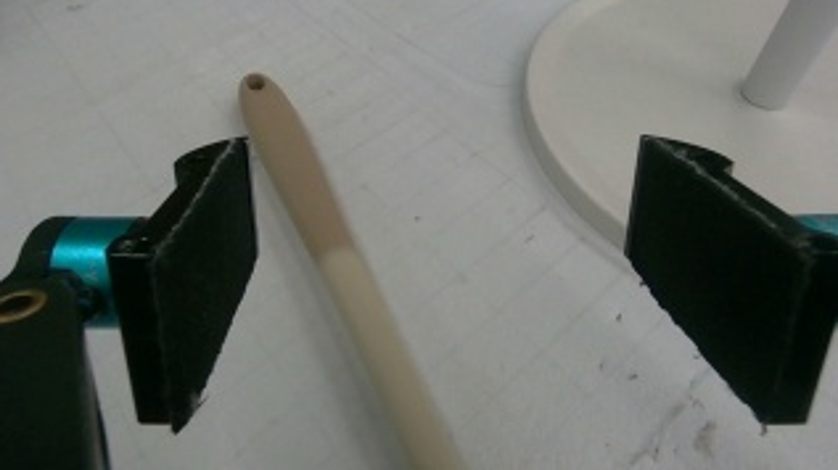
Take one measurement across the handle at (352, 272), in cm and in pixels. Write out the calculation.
True size ~ 1.7 cm
Endpoints: (325, 286), (368, 265)
Size in pixels = sqrt((368 - 325)**2 + (286 - 265)**2) = 48 px
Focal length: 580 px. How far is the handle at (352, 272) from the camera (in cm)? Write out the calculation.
Distance from the camera = focal length * true size / size in pixels = 580 * 1.7 / 48 = 20.5 cm
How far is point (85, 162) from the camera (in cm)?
26.1
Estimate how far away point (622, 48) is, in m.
0.283
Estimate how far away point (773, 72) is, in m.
0.239
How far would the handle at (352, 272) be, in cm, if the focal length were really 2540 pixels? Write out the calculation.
Distance from the camera = focal length * true size / size in pixels = 2540 * 1.7 / 48 = 90.0 cm
